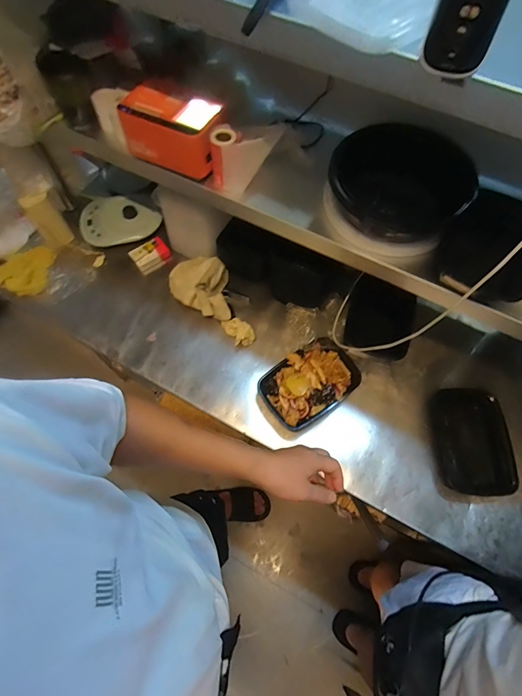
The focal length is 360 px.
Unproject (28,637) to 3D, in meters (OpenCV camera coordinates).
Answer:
(-0.116, 0.144, 0.180)

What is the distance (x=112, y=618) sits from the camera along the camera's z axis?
0.789ft

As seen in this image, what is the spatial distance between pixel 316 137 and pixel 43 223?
78.2 centimetres

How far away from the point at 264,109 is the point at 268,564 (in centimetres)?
149.6

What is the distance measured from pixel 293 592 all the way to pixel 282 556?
0.403 ft

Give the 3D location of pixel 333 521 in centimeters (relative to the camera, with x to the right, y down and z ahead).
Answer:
(28.0, 66.5, 139.1)

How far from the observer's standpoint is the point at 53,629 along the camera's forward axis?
194mm

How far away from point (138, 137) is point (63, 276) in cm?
44.5

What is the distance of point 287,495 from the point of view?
0.493m

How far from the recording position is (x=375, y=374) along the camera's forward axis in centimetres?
84.8

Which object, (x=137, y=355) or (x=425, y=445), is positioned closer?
(x=425, y=445)

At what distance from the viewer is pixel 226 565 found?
1418 mm

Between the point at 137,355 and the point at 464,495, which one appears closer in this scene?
the point at 464,495

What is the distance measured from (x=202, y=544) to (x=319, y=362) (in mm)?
426

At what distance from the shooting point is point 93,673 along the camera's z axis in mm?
214

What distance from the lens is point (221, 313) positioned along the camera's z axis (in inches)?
34.75

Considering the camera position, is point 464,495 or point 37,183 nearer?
point 464,495

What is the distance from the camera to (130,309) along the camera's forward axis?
91.8 cm

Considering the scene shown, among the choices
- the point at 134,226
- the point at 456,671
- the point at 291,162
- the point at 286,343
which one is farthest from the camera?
the point at 134,226

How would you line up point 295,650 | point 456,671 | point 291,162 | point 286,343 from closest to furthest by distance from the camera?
point 456,671 → point 291,162 → point 286,343 → point 295,650

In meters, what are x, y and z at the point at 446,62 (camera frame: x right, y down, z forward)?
(0.157, -0.242, 0.308)

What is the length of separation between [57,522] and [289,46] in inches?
21.07

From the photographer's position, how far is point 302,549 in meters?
1.408
